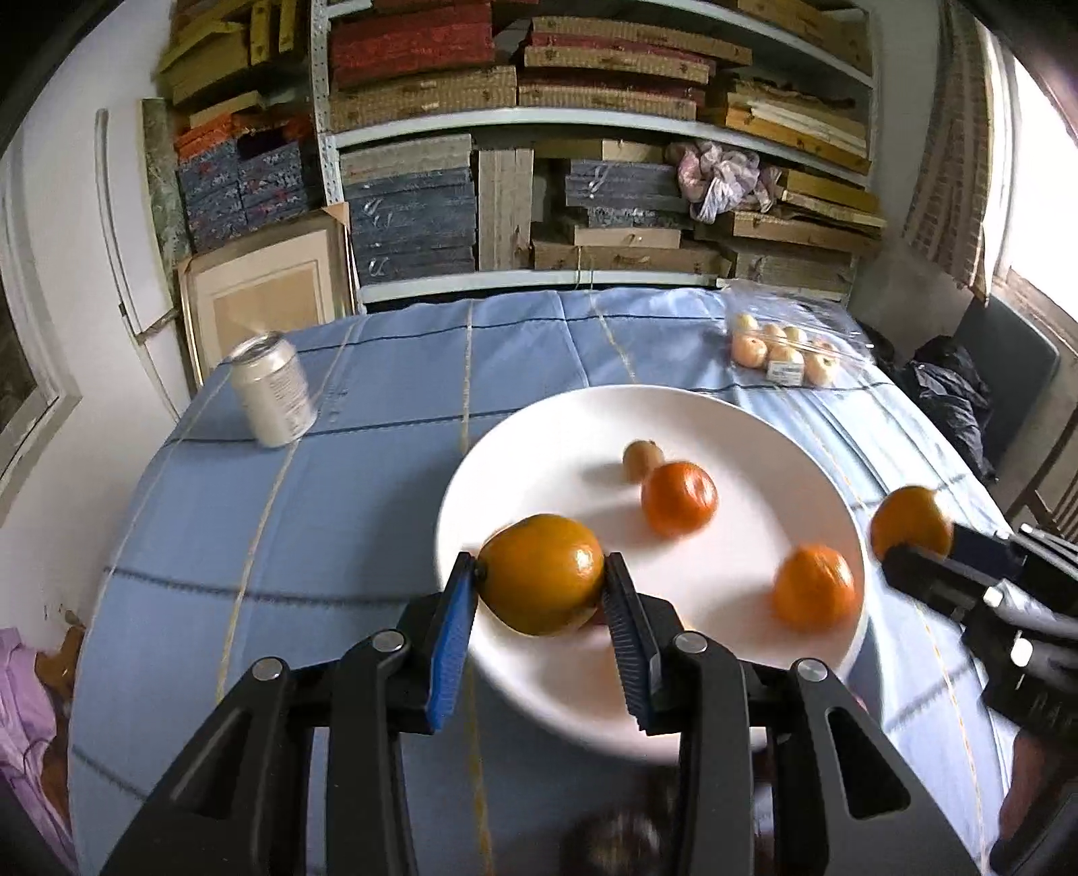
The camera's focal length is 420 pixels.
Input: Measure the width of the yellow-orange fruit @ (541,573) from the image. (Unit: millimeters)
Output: 35 millimeters
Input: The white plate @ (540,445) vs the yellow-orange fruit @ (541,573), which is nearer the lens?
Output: the yellow-orange fruit
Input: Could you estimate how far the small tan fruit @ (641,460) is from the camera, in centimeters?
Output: 27.1 centimeters
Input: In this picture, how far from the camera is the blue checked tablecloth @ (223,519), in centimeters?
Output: 25.8 centimeters
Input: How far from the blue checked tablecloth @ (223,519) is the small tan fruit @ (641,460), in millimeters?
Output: 325 millimeters
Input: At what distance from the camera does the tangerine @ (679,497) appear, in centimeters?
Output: 22.4 centimeters
